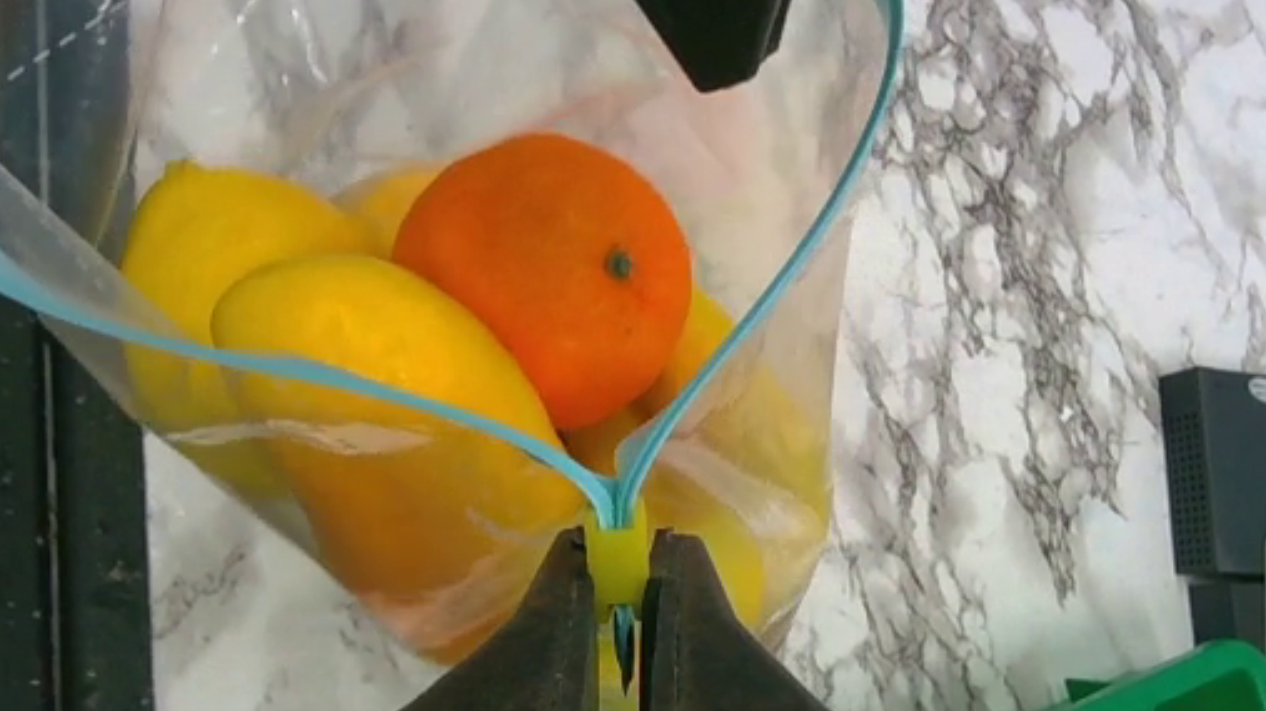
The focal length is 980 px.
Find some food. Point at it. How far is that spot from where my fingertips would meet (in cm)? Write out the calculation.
Where the fingertips would meet: pixel (645, 554), depth ≈ 14.9 cm
Food: pixel (540, 230), depth ≈ 22.6 cm
Ahead = object depth − fingertip depth = 22.6 − 14.9 = 7.7 cm
Right of the fingertips ≈ -2.7 cm
Down from the fingertips ≈ -6.5 cm
Distance = √(ahead² + right² + down²) = √(7.7² + (-2.7)² + (-6.5)²) = 10.4 cm
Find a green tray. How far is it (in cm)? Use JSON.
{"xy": [1217, 699], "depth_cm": 41.6}
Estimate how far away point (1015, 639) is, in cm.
44.0
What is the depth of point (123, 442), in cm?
34.7
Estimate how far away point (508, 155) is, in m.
0.24
